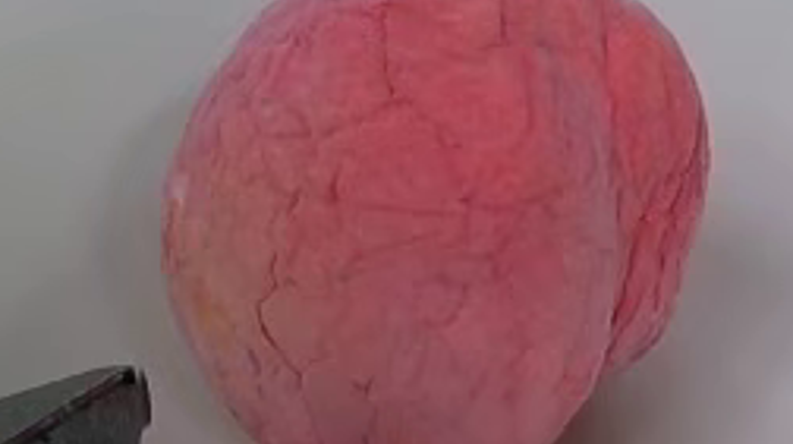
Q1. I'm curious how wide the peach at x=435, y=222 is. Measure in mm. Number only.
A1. 65

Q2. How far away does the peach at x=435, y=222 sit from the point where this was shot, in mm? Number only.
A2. 122

